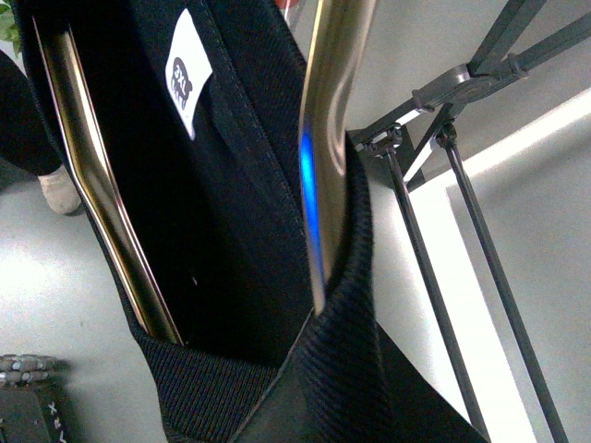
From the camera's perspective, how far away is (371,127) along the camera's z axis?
2.725 feet

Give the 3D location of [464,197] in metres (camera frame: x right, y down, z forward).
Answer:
(0.388, -0.066, 0.838)

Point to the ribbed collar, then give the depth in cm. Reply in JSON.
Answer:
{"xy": [346, 305], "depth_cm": 7.3}

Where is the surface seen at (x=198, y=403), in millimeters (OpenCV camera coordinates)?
(-24, 44, 91)

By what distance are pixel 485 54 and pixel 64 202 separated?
115.8cm

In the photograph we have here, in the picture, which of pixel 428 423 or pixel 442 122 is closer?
pixel 428 423

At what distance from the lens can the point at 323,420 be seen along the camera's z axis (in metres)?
0.061

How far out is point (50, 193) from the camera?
3.610 ft

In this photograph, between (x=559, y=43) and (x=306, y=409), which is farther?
(x=559, y=43)

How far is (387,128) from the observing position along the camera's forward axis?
79.6 cm

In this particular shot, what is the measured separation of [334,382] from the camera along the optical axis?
6.5cm

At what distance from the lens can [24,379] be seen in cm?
91.6

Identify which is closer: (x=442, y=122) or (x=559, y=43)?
(x=559, y=43)

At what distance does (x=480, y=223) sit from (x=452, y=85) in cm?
32.4

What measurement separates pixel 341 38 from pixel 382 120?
0.765 meters

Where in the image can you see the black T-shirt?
(222, 185)

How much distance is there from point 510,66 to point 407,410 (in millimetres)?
756

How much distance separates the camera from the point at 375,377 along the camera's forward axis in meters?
0.066

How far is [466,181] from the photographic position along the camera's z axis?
0.831 meters

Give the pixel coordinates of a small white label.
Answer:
[190, 83]
